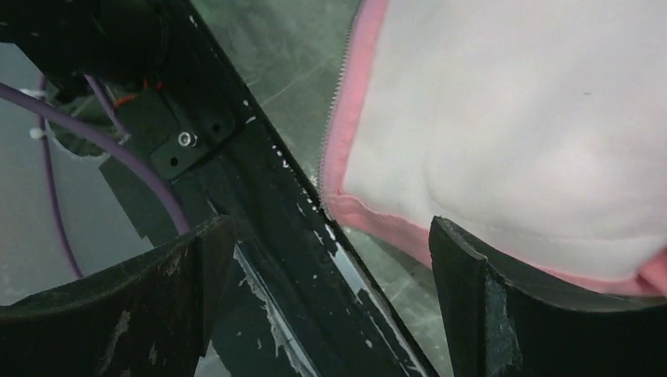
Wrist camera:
**Question:** How much more distant from the viewpoint is the spot at column 426, row 94 than the spot at column 589, row 279 (mm)? Number only.
**Answer:** 35

**Question:** distance from camera to the spot at column 162, row 342 (mm)? Number only.
**Answer:** 101

**Question:** Judging from the image, how far is the spot at column 267, row 92 from the spot at column 162, row 342 (mm)? Number only.
**Answer:** 202

